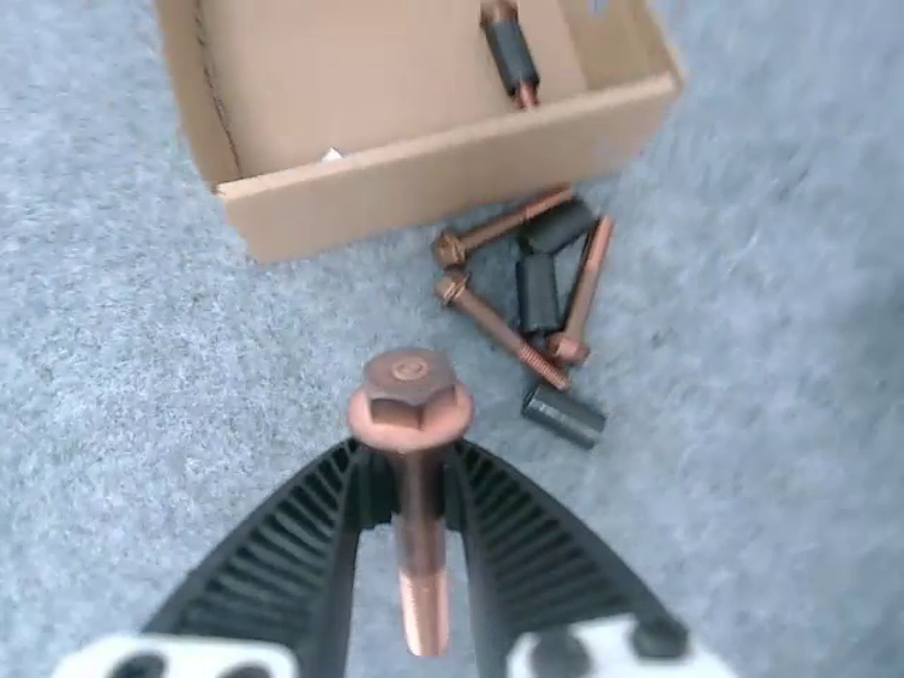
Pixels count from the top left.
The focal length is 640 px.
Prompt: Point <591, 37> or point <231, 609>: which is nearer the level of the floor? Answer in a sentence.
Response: Point <591, 37> is lower.

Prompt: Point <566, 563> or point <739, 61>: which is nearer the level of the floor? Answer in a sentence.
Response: Point <739, 61> is lower.

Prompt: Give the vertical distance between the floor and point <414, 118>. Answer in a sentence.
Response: Its height is 0.0 cm.

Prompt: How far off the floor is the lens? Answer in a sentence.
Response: It's 28.9 cm up.

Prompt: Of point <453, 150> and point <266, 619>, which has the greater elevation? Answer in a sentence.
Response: Point <266, 619> is higher.

